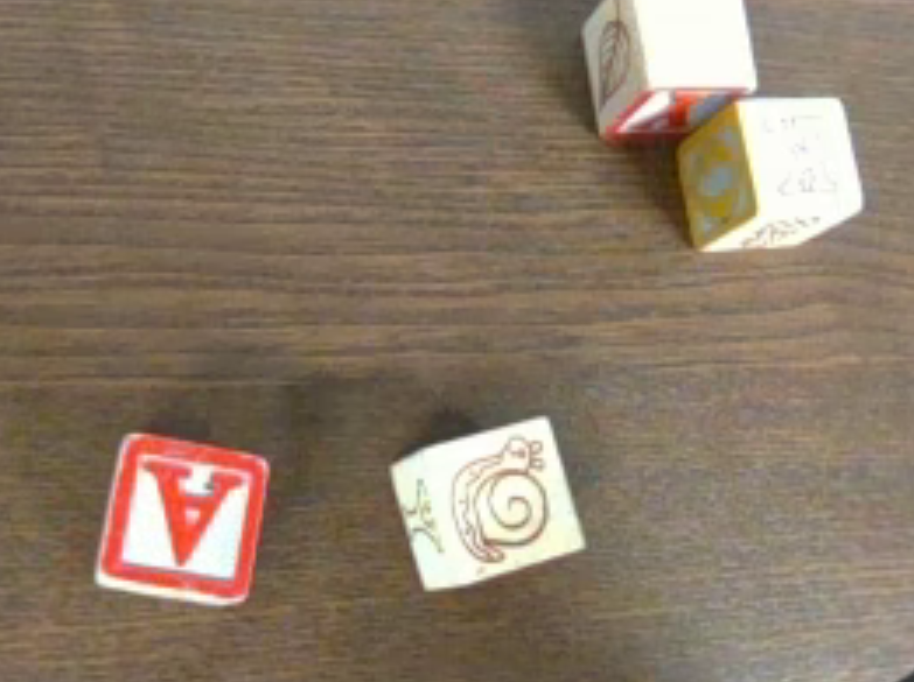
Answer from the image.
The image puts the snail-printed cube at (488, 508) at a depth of 24 centimeters.
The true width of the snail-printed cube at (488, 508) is 4 centimeters.
